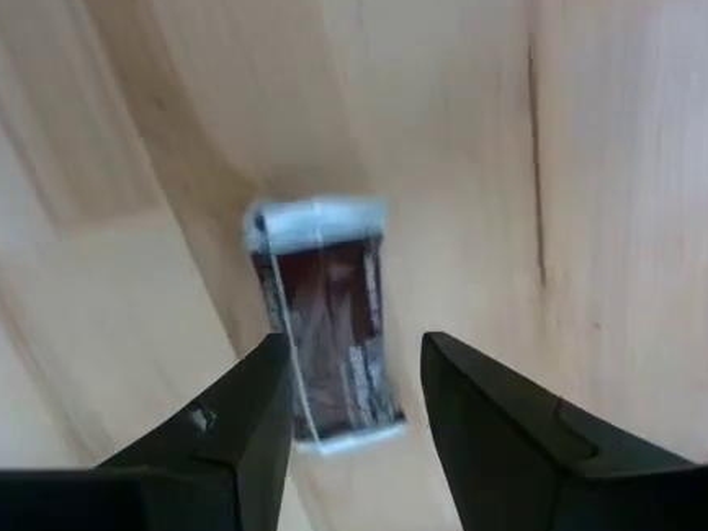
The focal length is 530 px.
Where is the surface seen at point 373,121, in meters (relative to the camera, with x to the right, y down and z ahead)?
(0.004, -0.031, 0.115)

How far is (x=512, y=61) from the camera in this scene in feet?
0.369

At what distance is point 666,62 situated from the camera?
0.116 metres

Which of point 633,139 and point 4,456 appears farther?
point 4,456

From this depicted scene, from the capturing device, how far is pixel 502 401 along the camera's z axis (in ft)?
0.250

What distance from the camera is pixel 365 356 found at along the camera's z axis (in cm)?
13.1

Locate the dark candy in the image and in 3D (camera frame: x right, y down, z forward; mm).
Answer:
(344, 409), at (-3, 37, 137)

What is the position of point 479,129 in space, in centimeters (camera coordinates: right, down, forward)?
(2.7, -3.0, 11.8)

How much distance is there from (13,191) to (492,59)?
0.355 feet

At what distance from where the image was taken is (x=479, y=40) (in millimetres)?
110

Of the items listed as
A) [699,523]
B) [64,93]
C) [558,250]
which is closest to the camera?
[699,523]

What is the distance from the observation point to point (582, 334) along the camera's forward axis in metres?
0.147

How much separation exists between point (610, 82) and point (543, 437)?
84 millimetres

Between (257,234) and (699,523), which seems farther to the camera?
(257,234)

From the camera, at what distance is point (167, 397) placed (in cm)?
14.5

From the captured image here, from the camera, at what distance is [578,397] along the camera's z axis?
15.8 cm

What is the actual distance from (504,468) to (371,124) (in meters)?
0.074

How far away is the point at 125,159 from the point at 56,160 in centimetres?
1.5
